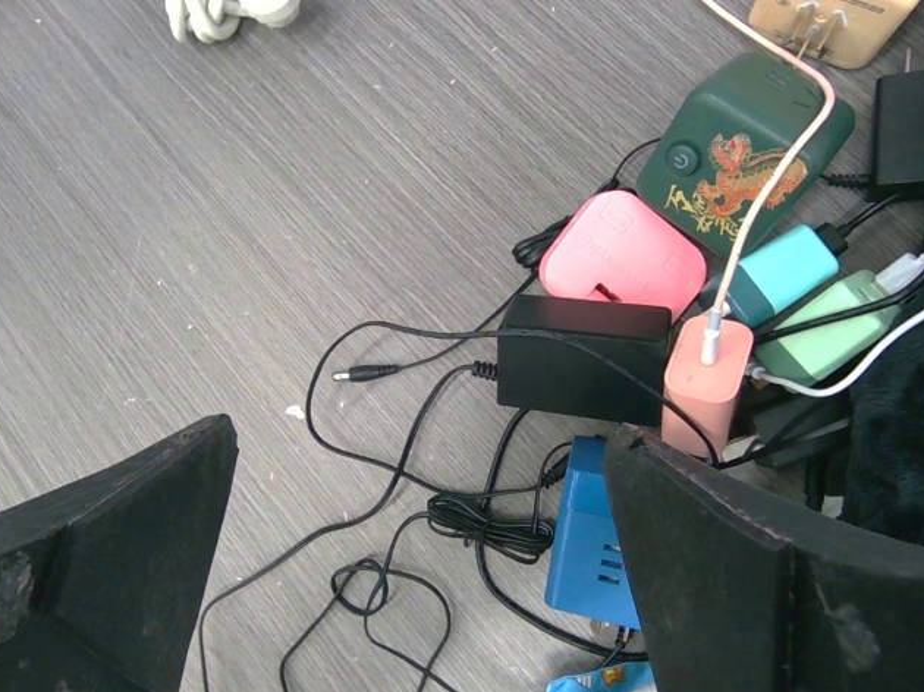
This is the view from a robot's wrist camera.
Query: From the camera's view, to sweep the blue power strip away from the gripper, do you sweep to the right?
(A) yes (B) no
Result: (A)
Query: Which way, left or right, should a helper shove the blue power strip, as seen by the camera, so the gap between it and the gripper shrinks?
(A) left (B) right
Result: (A)
